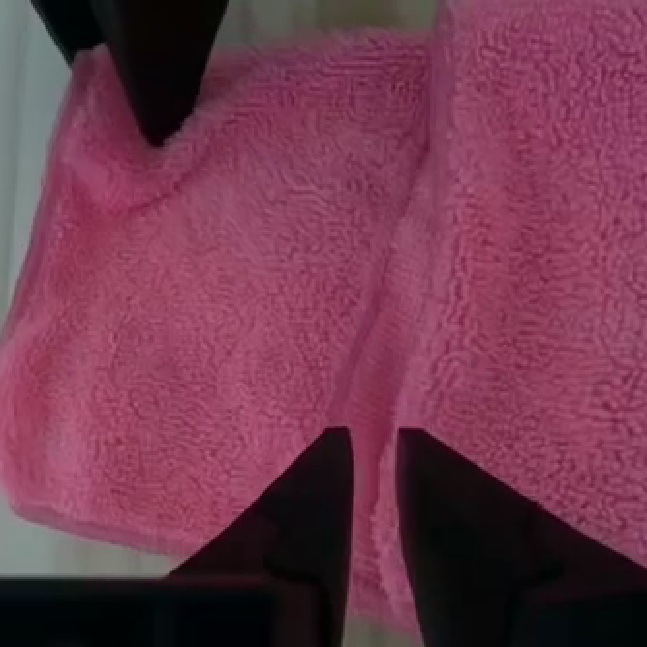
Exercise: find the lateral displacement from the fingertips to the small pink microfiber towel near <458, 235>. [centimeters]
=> 2.0 right
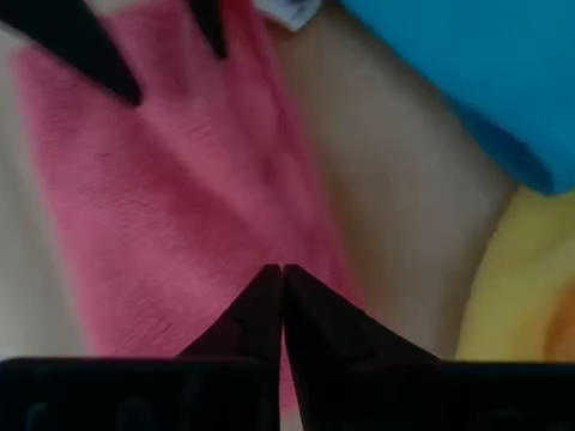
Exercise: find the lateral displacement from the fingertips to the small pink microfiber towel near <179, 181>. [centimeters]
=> 3.7 left
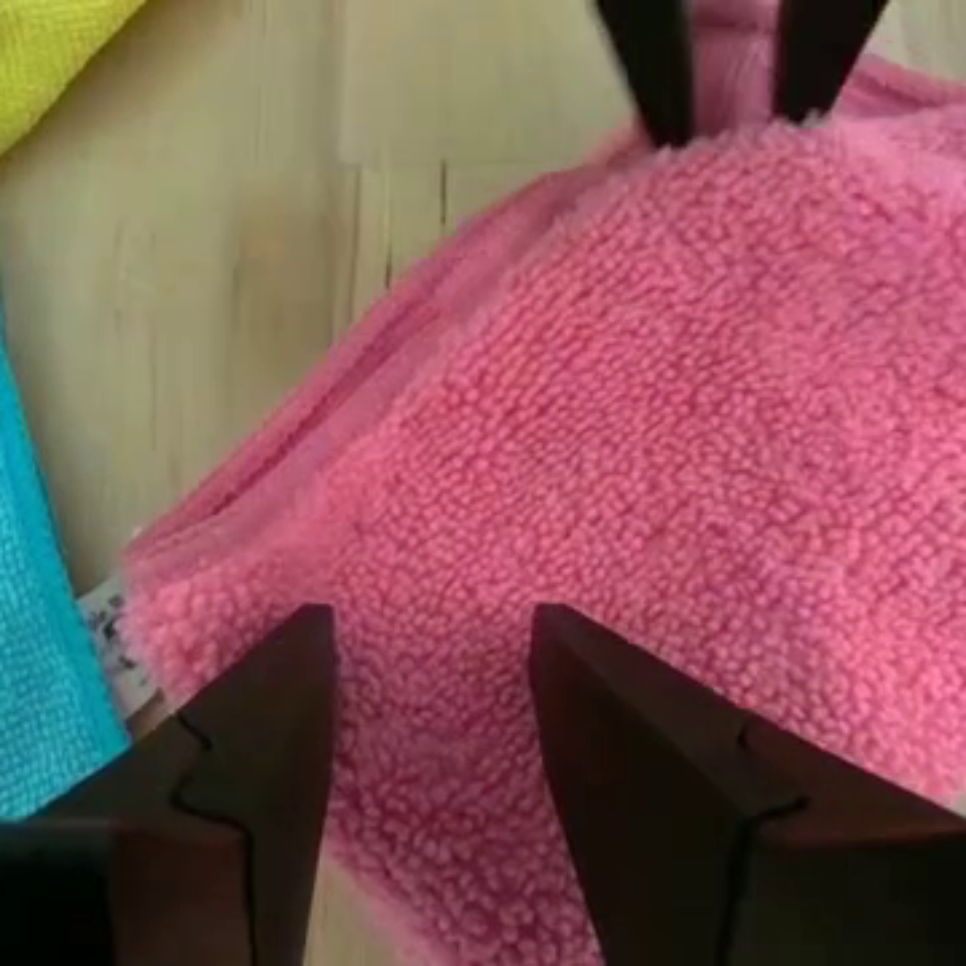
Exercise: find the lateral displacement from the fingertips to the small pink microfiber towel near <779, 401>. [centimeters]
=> 4.6 right
